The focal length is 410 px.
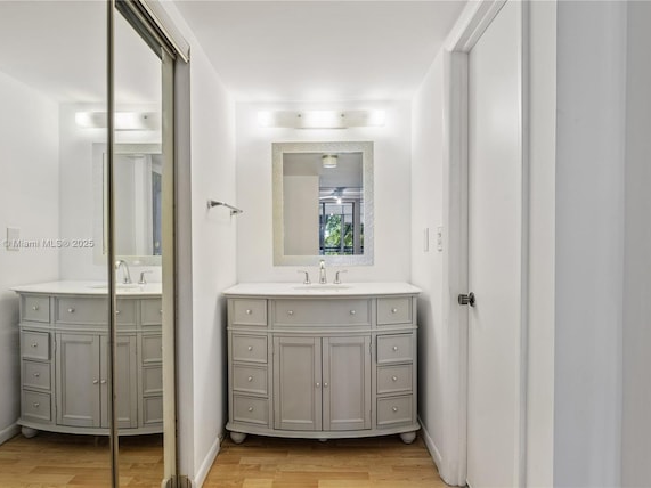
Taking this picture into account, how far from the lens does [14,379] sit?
3.24ft

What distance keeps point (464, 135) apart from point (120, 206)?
1587mm

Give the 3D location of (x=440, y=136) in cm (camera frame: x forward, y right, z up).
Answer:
(221, 61, 57)

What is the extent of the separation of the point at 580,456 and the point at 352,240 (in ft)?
6.97

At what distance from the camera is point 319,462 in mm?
2328

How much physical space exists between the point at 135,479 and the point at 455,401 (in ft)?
4.81

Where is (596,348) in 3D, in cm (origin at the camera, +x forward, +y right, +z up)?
(104, 67, -26)

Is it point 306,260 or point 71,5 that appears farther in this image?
point 306,260

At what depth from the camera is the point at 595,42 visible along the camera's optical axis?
104cm

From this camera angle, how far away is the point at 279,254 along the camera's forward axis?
307cm

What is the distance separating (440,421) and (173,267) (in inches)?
63.1

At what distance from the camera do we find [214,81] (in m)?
2.47

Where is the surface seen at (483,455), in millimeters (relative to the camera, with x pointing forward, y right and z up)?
(1828, 688, -920)

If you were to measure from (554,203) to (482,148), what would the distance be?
0.81 m

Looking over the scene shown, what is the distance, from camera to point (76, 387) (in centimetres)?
124

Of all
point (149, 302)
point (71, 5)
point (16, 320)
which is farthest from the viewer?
point (149, 302)

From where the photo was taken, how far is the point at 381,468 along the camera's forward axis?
7.48 ft

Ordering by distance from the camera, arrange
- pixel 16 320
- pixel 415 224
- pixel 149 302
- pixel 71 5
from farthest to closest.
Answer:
1. pixel 415 224
2. pixel 149 302
3. pixel 71 5
4. pixel 16 320

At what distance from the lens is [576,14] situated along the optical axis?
3.47 ft

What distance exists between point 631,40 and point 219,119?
2126mm

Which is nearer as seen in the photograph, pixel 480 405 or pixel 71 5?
pixel 71 5

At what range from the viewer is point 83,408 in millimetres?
1271

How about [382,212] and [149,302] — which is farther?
[382,212]
